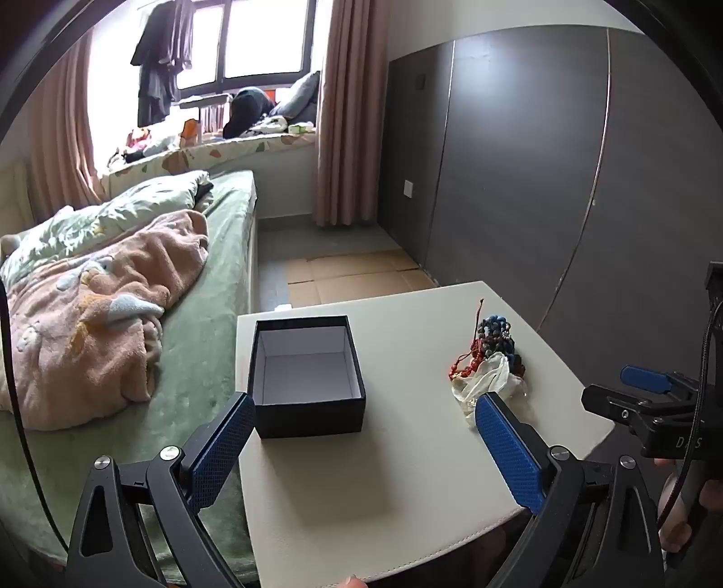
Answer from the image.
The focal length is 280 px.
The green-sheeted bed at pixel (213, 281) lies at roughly 456 mm from the camera.
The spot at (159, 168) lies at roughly 1175 mm from the camera.
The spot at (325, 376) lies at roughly 309 mm from the camera.
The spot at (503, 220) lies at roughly 809 mm from the camera.
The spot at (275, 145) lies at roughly 1382 mm from the camera.
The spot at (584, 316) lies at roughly 566 mm from the camera.
